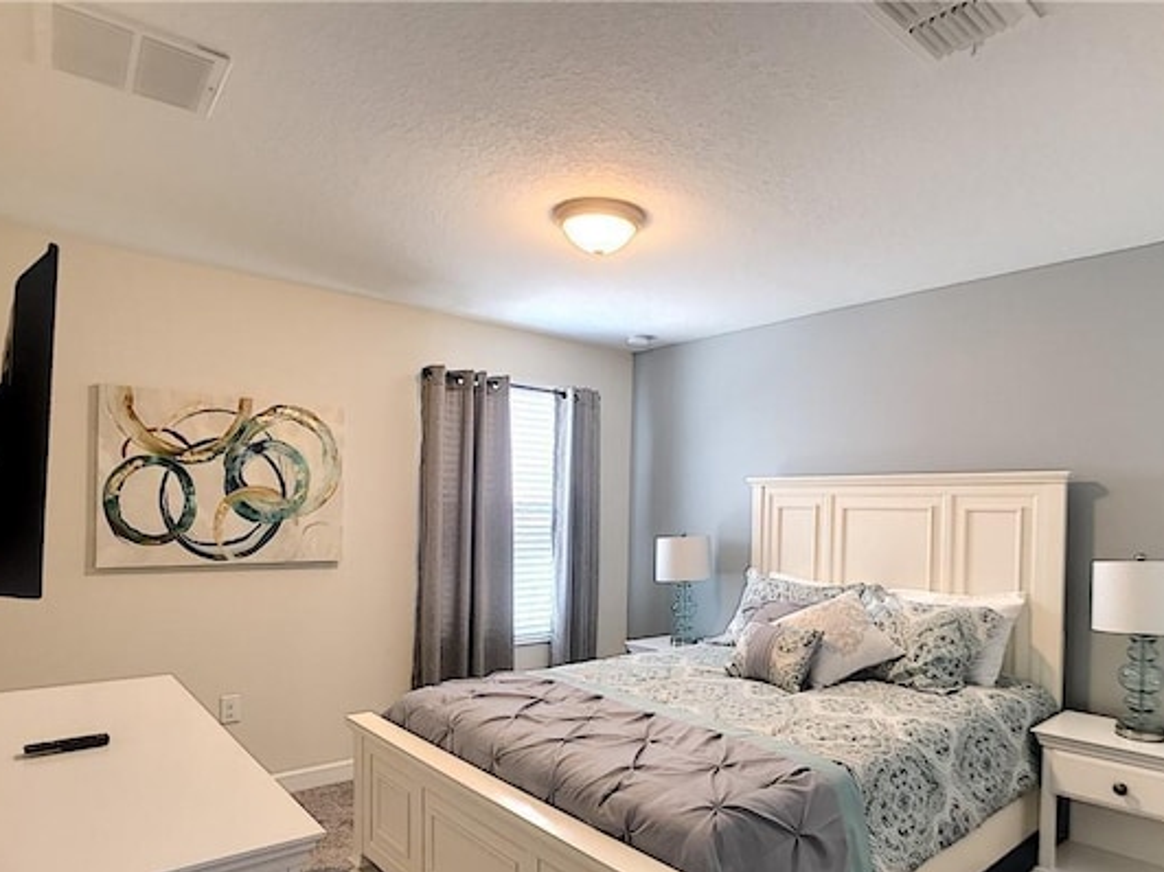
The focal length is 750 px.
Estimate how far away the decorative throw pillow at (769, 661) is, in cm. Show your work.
Opposite edges: (738, 643), (812, 663)
Actual span across the view ≈ 30.1 cm
Apparent span = √((812 − 738)² + (663 − 643)²) = 77 px
Distance = focal length × actual span / apparent span = 750 × 30.1 / 77 = 293.2 cm
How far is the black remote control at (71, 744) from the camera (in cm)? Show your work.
Opposite edges: (21, 751), (110, 739)
Actual span across the view ≈ 18.8 cm
Apparent span = √((110 − 21)² + (751 − 739)²) = 90 px
Distance = focal length × actual span / apparent span = 750 × 18.8 / 90 = 156.7 cm
